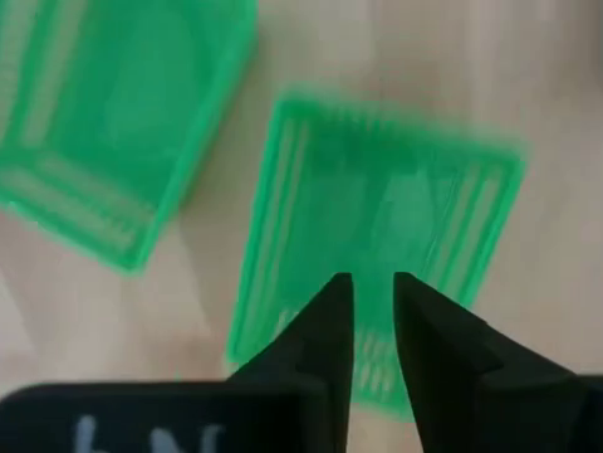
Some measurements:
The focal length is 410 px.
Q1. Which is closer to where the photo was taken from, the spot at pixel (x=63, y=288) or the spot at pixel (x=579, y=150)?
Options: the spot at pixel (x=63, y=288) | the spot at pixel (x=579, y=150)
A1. the spot at pixel (x=579, y=150)

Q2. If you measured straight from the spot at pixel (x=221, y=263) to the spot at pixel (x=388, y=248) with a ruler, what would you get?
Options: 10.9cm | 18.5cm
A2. 10.9cm

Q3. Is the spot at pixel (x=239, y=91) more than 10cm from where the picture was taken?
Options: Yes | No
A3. Yes

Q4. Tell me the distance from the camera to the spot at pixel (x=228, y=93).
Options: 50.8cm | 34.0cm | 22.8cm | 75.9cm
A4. 22.8cm

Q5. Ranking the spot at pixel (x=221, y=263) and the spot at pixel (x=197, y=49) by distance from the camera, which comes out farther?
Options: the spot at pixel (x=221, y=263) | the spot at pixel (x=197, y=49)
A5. the spot at pixel (x=221, y=263)

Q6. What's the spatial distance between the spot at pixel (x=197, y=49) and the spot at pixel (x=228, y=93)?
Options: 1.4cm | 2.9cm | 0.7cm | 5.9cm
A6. 2.9cm

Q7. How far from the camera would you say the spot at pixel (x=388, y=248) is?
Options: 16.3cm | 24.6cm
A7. 24.6cm

